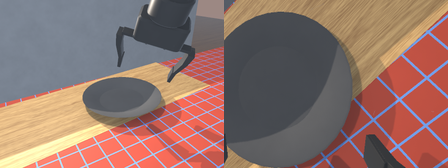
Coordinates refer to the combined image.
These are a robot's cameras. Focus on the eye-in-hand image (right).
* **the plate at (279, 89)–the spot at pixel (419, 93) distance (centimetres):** 18
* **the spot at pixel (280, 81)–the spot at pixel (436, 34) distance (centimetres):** 20
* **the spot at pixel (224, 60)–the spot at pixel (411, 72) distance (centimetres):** 26
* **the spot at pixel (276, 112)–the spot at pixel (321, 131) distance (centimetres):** 7
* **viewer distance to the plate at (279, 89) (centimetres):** 26
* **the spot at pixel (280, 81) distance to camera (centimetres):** 26
